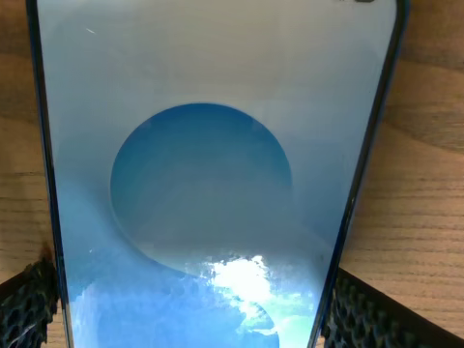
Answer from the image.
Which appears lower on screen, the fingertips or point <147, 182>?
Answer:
the fingertips
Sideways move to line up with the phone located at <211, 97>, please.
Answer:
right: 0.6 cm
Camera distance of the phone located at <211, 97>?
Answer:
6.9 cm
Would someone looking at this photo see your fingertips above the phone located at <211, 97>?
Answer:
no
